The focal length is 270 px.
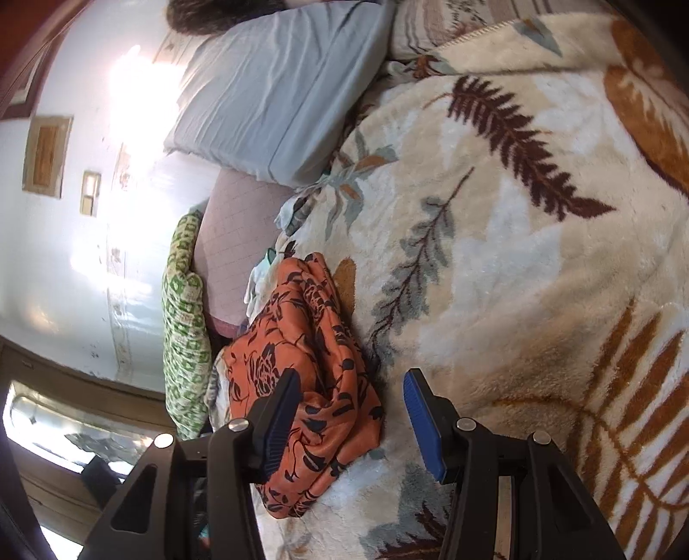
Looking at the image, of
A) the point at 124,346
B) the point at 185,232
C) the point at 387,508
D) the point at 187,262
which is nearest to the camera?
the point at 387,508

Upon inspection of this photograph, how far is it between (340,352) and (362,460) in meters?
0.098

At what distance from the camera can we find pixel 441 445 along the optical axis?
71mm

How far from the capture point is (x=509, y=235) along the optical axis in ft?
0.452

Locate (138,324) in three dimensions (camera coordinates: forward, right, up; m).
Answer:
(0.951, -0.991, -0.098)

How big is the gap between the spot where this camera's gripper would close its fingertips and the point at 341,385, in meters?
0.052

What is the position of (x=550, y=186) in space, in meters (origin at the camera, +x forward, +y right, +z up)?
(0.114, 0.121, 0.070)

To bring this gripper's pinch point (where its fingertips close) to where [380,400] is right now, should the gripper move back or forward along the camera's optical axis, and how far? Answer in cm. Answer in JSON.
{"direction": "forward", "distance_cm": 7.7}

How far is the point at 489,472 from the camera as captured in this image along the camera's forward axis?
0.054 meters

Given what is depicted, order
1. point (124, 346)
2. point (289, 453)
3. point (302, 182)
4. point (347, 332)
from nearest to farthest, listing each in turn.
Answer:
point (289, 453) < point (347, 332) < point (302, 182) < point (124, 346)

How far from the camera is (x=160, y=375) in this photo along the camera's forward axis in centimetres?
121.1

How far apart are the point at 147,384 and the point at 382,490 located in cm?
156.9

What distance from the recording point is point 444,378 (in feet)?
0.453

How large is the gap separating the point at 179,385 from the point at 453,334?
823mm

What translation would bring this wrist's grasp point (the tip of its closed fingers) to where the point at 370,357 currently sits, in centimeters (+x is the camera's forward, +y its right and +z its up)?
(10.6, 1.8, -1.2)

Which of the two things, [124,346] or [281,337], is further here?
[124,346]

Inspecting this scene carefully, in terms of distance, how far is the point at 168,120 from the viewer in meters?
0.432

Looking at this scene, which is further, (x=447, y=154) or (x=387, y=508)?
(x=447, y=154)

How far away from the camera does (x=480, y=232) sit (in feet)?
0.516

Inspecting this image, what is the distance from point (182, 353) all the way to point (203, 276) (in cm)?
22.6

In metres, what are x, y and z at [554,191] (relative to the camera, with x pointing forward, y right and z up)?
(0.111, 0.121, 0.066)

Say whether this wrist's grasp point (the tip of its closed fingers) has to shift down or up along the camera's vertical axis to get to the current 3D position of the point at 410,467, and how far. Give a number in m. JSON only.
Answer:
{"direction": "down", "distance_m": 0.080}

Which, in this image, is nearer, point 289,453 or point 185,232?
point 289,453

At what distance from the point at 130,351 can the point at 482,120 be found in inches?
62.68

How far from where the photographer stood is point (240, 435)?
0.072 m

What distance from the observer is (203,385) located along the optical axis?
0.698m

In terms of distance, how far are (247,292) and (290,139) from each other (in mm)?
383
